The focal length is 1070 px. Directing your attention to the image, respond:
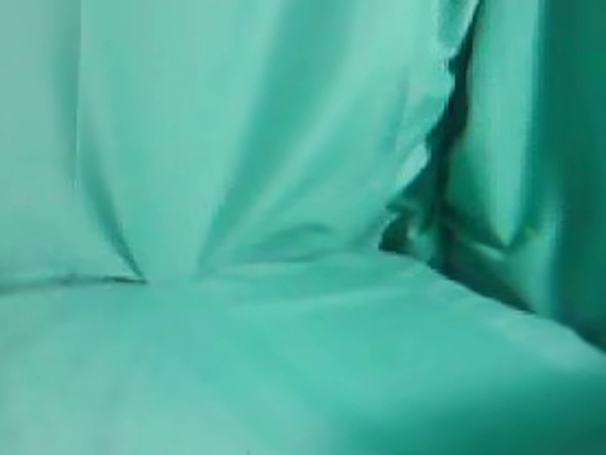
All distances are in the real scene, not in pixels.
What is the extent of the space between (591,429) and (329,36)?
16.50 inches

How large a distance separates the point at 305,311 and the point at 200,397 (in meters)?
0.208

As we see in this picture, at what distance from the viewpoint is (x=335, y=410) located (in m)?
0.821

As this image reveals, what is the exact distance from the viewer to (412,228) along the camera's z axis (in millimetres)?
1160

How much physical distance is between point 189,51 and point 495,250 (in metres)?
0.379

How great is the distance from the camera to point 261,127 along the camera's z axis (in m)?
1.008

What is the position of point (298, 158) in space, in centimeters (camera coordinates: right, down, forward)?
(-0.4, -6.6, 102.2)

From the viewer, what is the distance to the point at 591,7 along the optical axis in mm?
959

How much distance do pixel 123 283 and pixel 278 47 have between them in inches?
10.33

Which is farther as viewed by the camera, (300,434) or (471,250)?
(471,250)

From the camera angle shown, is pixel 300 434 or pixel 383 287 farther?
pixel 383 287

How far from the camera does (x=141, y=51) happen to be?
906 mm

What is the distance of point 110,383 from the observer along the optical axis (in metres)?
0.824

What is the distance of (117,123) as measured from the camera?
0.927 m

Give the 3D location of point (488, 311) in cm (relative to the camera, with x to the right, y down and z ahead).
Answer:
(18.5, 8.4, 105.4)

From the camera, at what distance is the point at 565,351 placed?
98.0 cm

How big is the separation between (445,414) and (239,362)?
0.572 feet

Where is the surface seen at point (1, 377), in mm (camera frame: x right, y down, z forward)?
(-225, 112, 818)

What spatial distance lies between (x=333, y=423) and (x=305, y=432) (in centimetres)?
2.9

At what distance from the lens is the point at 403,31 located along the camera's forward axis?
1008mm
